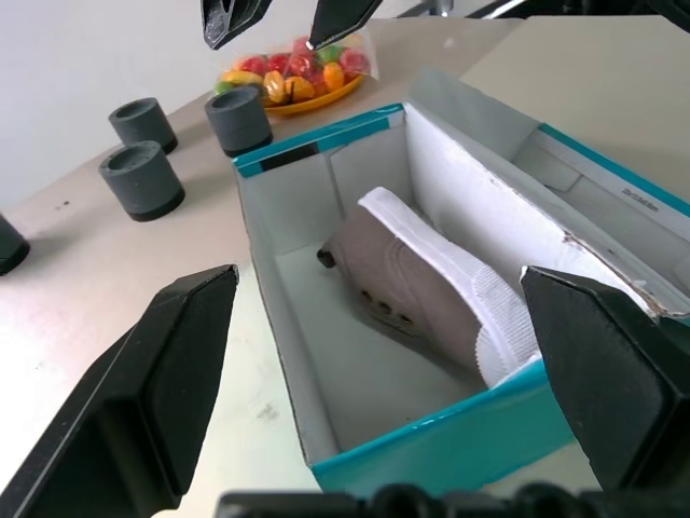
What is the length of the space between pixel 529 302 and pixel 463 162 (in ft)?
0.529

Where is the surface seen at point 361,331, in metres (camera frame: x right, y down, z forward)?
(0.010, 0.044, 0.263)

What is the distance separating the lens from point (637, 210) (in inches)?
9.35

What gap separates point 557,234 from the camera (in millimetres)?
185

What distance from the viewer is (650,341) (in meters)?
0.066

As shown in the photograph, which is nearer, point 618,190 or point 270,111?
point 618,190

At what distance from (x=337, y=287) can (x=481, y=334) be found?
0.400ft

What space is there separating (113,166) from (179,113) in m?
0.270

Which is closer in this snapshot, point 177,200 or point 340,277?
point 340,277

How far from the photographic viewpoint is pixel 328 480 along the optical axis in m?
0.132

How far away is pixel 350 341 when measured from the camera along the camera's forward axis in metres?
0.260

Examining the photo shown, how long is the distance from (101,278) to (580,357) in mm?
409

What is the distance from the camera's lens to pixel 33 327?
358mm

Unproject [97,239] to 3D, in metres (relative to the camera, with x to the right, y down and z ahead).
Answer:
(-0.259, -0.023, 0.443)

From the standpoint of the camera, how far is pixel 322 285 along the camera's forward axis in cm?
29.6

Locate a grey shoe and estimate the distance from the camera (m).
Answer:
(416, 283), 0.225 m

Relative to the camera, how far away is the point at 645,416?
0.063 metres

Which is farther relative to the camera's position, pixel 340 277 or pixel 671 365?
pixel 340 277
